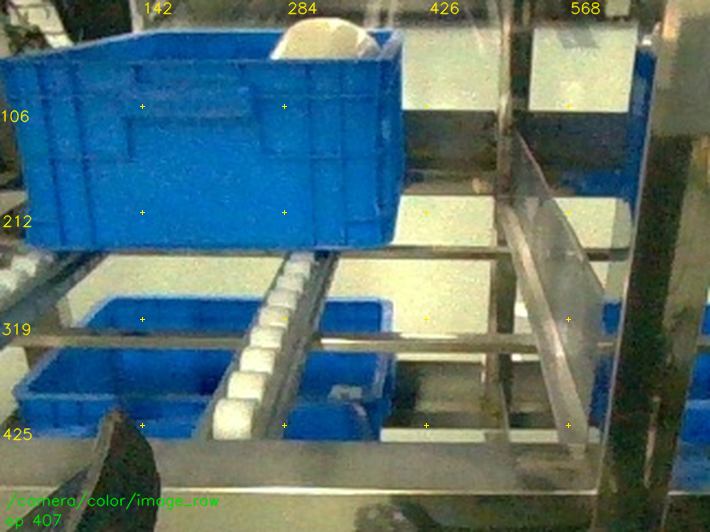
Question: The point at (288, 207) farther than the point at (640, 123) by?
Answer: 39.3 cm.

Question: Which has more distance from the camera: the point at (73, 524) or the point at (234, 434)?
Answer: The point at (234, 434).

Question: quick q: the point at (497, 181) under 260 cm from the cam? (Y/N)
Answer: Y.

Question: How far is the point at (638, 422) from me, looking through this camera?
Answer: 42.9 cm.

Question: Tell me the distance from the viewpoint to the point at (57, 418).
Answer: 129.7 cm.

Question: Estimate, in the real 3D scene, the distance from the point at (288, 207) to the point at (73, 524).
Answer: 69.4 cm.

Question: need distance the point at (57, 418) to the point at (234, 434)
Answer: 84.2 cm.

